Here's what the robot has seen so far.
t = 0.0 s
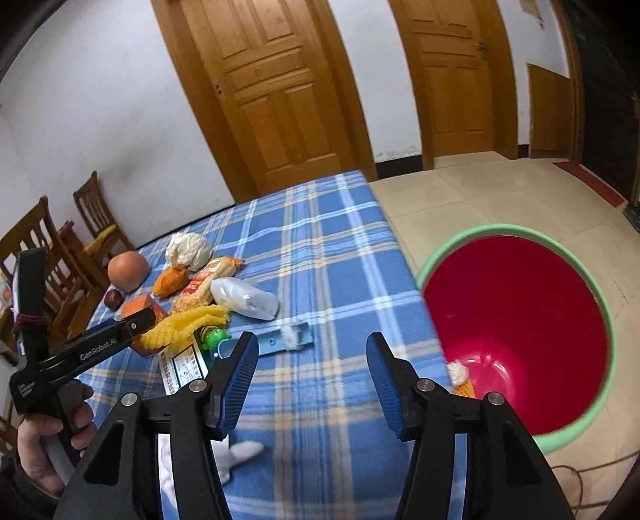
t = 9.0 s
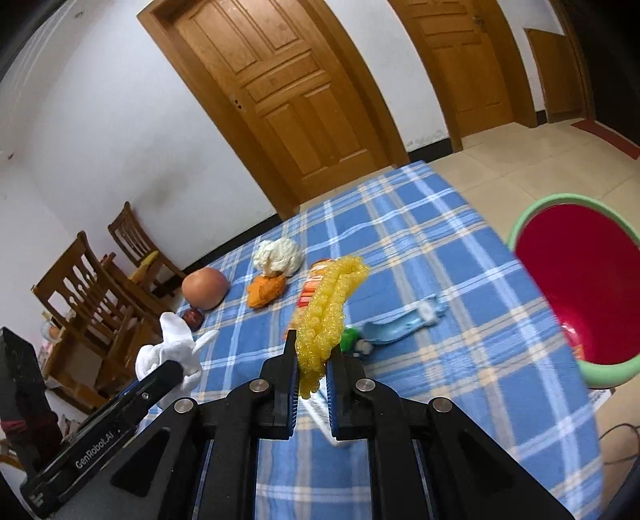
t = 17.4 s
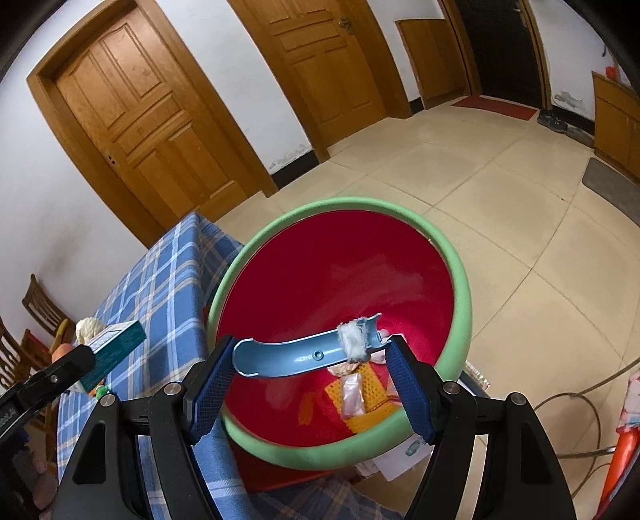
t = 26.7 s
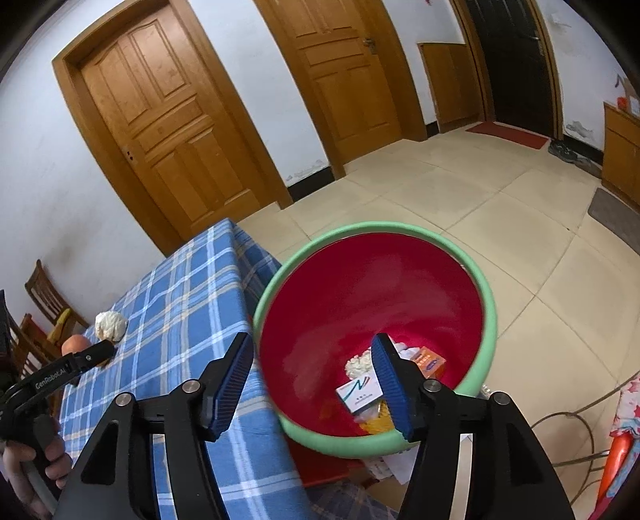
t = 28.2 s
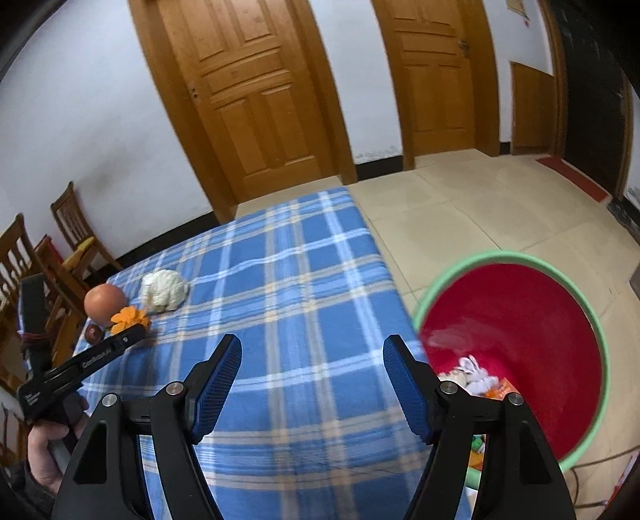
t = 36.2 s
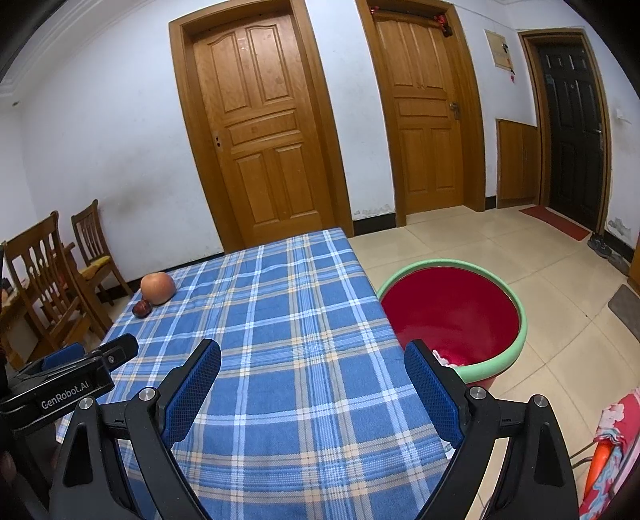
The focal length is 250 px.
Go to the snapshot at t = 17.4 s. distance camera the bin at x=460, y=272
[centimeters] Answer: 14.3 cm
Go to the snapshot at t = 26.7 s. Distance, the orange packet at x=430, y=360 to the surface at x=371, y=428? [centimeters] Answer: 13.7 cm
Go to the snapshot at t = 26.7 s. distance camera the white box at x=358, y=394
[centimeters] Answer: 33.3 cm
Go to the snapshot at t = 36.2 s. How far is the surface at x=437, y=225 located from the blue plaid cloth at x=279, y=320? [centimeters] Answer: 181.6 cm
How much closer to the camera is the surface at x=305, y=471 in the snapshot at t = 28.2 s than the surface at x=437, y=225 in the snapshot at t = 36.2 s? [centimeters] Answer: 164.3 cm
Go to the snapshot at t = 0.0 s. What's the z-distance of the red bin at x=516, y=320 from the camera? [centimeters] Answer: 27.5 cm
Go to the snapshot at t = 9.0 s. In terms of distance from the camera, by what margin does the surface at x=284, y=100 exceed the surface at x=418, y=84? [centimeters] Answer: 26.8 cm
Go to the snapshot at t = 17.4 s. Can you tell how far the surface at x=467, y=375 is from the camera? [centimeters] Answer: 29.2 cm
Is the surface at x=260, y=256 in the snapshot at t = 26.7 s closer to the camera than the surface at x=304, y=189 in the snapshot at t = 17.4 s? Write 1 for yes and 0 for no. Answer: 1
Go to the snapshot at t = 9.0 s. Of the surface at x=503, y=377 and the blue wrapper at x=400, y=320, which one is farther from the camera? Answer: the blue wrapper at x=400, y=320
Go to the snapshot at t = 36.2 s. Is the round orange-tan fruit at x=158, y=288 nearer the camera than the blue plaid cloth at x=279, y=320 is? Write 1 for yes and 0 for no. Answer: 0
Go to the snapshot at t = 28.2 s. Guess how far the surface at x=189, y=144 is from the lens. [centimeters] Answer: 122.8 cm
